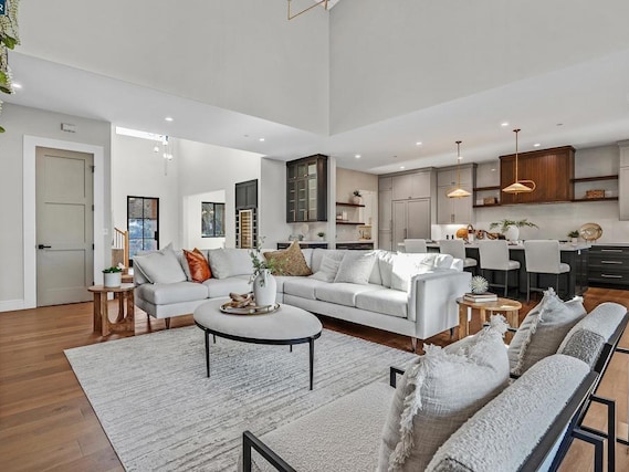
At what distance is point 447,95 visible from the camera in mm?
4450

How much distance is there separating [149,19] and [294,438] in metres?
4.71

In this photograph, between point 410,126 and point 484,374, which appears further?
point 410,126

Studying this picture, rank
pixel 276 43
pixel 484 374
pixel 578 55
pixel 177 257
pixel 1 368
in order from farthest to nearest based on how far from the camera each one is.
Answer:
pixel 276 43, pixel 177 257, pixel 578 55, pixel 1 368, pixel 484 374

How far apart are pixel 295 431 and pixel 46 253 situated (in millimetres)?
5398

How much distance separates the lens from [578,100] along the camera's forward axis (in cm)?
453

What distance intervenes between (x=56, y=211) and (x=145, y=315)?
2.22 m

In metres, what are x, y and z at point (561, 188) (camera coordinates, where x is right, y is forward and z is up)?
(4.98, 7.27, 0.96)

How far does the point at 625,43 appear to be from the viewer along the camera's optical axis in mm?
3294

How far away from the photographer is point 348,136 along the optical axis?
6064 mm

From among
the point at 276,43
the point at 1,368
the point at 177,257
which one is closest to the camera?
the point at 1,368

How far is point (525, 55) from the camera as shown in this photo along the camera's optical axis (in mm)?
3834

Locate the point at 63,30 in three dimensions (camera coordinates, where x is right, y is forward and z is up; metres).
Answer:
(-2.53, 3.39, 2.07)

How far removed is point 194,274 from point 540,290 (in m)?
5.38

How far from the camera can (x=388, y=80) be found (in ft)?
16.6

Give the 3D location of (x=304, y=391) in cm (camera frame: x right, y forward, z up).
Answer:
(-7, 236, -106)

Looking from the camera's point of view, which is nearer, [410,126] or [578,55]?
[578,55]

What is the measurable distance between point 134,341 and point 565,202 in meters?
8.29

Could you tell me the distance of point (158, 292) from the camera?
11.9 feet

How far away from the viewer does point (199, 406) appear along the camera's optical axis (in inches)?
84.5

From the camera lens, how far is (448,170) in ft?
29.9

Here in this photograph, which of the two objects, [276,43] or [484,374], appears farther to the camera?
[276,43]

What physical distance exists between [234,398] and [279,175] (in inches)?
250
